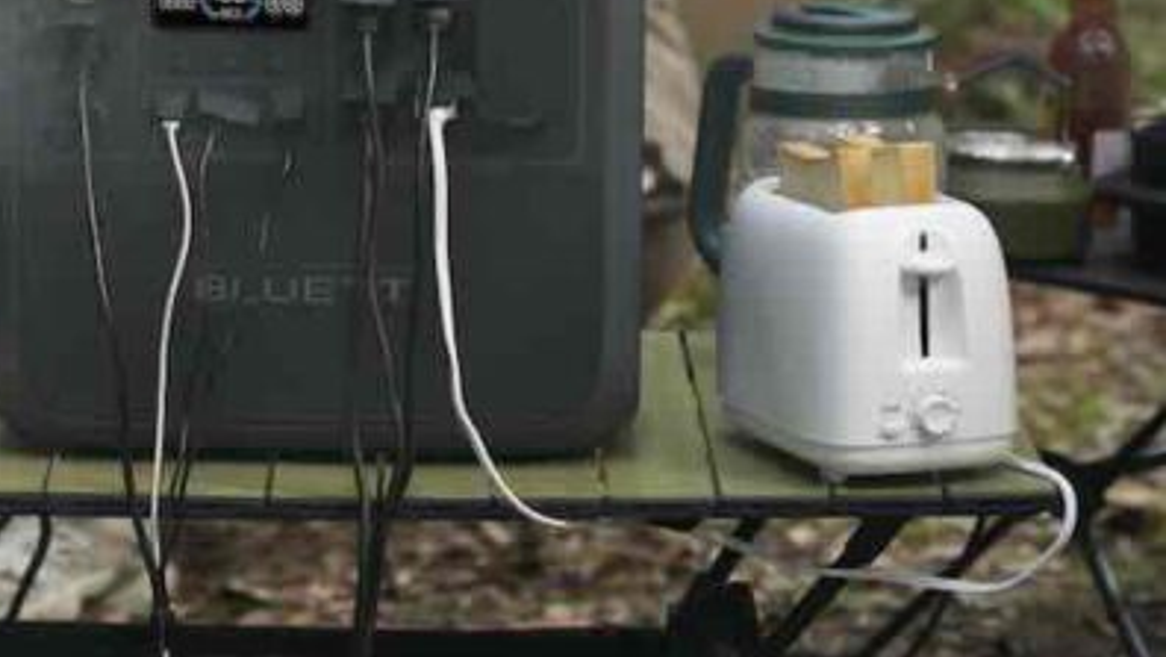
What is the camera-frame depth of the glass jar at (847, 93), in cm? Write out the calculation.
Opposite edges: (743, 91), (946, 91)
Real span across the line of sight ≈ 17.4 cm
Span in pixels = 946 − 743 = 203 px
Focal length ≈ 5800 px
Distance from the camera = focal length × real span / span in pixels = 5800 × 17.4 / 203 = 497.1 cm
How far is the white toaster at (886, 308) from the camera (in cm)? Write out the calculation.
Opposite edges: (715, 330), (1014, 330)
Real span across the line of sight ≈ 23.1 cm
Span in pixels = 1014 − 715 = 299 px
Distance from the camera = focal length × real span / span in pixels = 5800 × 23.1 / 299 = 448.1 cm
